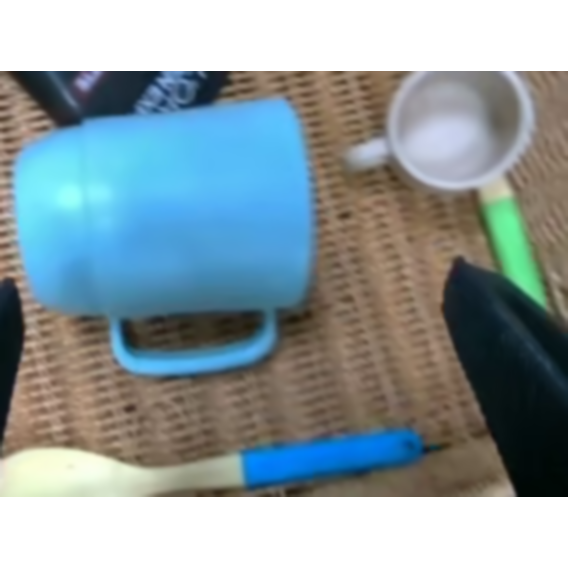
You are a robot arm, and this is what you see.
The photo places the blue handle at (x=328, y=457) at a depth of 24.5 cm.
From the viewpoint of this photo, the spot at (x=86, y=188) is 18.6 cm away.
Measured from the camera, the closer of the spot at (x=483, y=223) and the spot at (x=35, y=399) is the spot at (x=35, y=399).
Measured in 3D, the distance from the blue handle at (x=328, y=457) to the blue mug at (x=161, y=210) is 12.4 cm.
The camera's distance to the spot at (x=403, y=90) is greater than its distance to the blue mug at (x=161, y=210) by 7.1 cm.
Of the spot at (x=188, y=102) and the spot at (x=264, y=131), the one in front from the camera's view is the spot at (x=264, y=131).
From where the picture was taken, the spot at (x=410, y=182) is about 28.0 cm away.
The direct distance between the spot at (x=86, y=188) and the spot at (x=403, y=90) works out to 14.4 cm.
